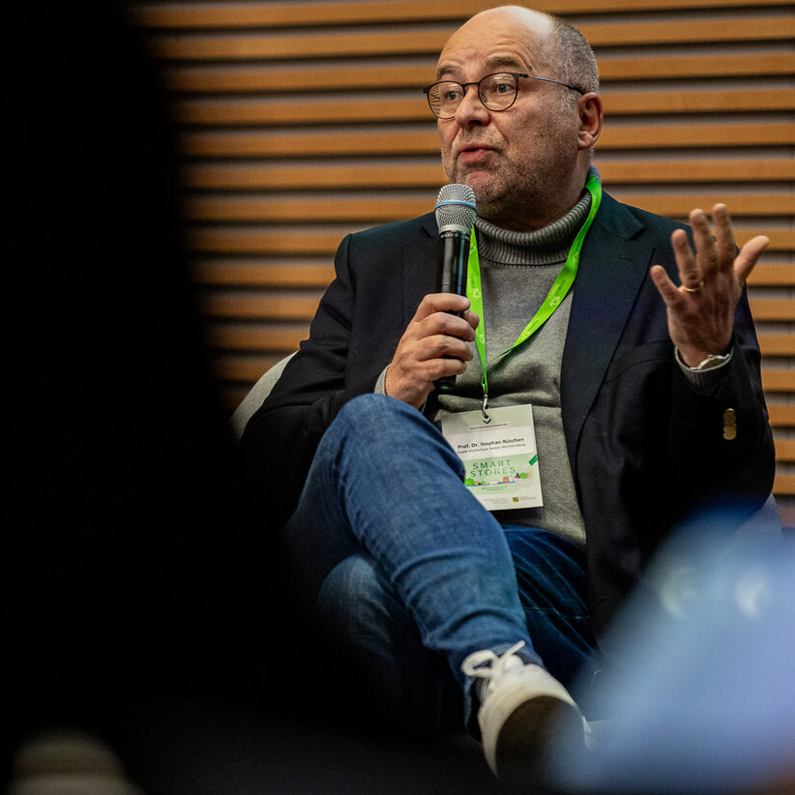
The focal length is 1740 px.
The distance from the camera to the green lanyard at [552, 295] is 2.11 m.
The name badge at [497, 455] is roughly 0.10 m across.
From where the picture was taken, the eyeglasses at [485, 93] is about 2.25 m away.
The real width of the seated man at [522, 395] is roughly 0.54 m.
